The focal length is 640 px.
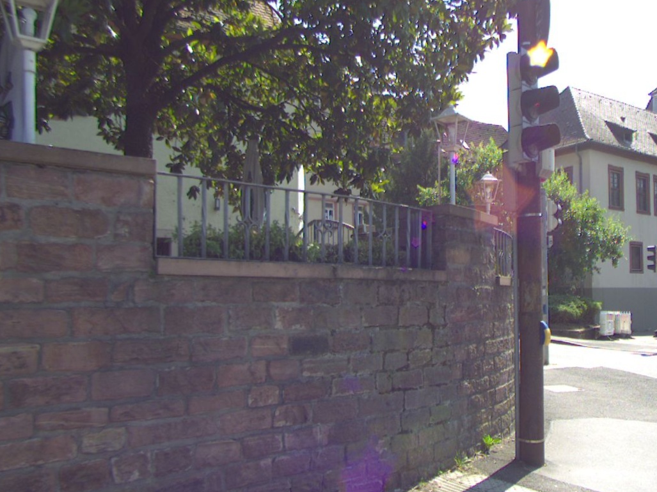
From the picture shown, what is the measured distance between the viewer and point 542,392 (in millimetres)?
8343

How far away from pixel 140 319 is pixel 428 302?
7.08 feet

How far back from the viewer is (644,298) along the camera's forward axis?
34230 mm

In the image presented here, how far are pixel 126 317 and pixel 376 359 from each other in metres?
1.69

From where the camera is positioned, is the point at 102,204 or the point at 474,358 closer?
the point at 102,204

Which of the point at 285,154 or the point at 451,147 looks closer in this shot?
the point at 451,147

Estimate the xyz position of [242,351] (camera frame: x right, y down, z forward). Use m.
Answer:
(-0.49, 0.58, 3.68)

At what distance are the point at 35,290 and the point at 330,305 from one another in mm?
1671

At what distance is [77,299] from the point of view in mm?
3199

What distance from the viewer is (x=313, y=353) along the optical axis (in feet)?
12.9

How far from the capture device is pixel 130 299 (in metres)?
3.34

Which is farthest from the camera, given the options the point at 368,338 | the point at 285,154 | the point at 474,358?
the point at 285,154

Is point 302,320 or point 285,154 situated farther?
point 285,154

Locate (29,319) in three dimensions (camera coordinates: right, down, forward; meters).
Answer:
(-1.38, 0.33, 3.07)

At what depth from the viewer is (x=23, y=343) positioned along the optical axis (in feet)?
9.98

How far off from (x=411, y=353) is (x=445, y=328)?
1.44ft

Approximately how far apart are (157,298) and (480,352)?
2.85m

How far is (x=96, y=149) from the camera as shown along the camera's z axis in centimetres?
325

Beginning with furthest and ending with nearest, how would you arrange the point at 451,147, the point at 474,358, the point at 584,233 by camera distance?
the point at 584,233, the point at 451,147, the point at 474,358

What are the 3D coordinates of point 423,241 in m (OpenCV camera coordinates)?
(0.73, -0.03, 4.79)

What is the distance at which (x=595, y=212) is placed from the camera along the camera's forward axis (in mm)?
27911

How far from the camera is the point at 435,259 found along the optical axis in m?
4.93

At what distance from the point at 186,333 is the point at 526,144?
9.49 feet
